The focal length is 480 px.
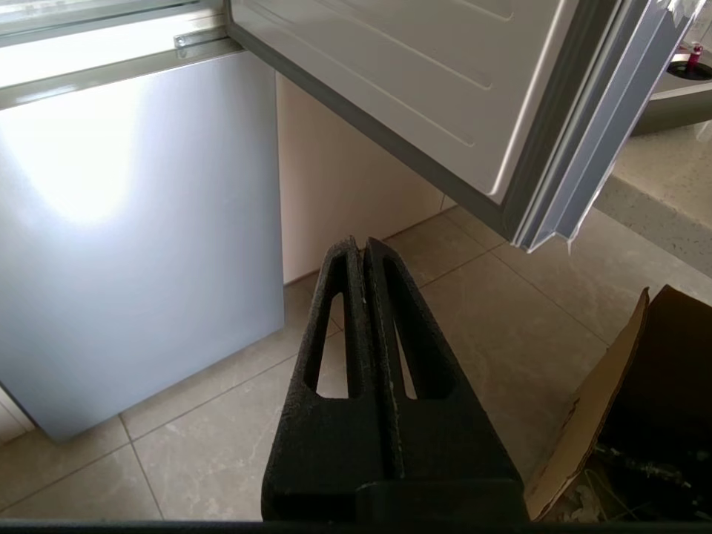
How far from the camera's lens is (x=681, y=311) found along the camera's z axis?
38.61 inches

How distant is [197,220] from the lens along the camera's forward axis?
87.9 cm

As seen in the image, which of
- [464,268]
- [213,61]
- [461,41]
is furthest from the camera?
[464,268]

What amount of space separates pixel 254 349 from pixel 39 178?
709 mm

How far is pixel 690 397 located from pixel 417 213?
800 mm

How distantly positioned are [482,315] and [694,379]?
49.4cm

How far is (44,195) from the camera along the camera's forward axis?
679 millimetres

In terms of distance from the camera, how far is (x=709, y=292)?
4.894 feet

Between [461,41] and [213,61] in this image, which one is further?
[213,61]

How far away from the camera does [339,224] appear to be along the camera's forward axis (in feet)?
4.235

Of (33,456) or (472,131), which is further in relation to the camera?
(33,456)

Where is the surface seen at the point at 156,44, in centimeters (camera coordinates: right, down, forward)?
(-30.2, -33.8, 70.8)

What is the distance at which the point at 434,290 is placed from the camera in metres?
1.439

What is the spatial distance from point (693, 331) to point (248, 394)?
0.958 meters

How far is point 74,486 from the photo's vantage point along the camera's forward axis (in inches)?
38.76

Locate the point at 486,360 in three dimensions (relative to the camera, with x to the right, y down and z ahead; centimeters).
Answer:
(33.6, 24.1, 128.2)

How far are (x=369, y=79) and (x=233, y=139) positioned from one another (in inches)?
14.62

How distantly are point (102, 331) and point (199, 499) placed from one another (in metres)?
0.409

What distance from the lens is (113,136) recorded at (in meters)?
0.691

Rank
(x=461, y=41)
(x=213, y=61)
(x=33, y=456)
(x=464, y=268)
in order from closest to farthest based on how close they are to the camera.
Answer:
1. (x=461, y=41)
2. (x=213, y=61)
3. (x=33, y=456)
4. (x=464, y=268)

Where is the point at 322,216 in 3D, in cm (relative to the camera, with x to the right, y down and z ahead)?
(-8.5, -13.2, 123.0)

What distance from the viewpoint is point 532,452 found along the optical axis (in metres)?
1.115

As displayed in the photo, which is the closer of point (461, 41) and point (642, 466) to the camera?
point (461, 41)
